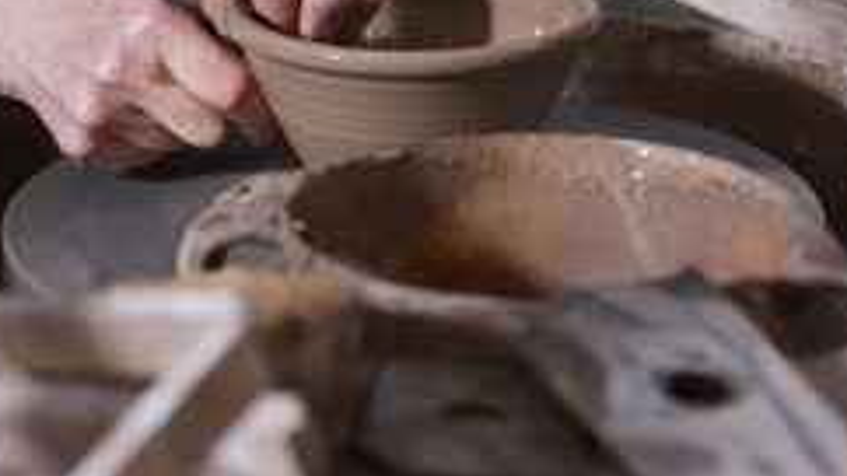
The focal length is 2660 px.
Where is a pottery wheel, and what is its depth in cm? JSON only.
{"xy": [183, 183], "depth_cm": 116.2}
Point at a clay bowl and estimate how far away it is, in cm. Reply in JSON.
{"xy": [516, 225], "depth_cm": 93.5}
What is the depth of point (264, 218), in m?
0.873
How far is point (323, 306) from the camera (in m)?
0.799
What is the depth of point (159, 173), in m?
1.177
